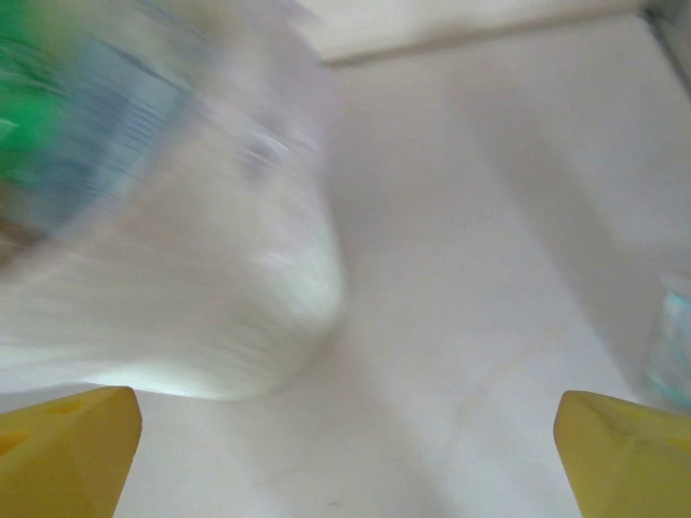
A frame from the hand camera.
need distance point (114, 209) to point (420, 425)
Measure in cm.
Straight line: 31.0 cm.
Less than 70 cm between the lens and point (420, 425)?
Yes.
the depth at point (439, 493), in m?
I'd say 0.338 m.
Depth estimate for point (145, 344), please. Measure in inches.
It's 7.5 in away.
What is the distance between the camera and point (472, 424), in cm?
Maybe 35.6 cm.
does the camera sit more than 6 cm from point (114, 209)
Yes.
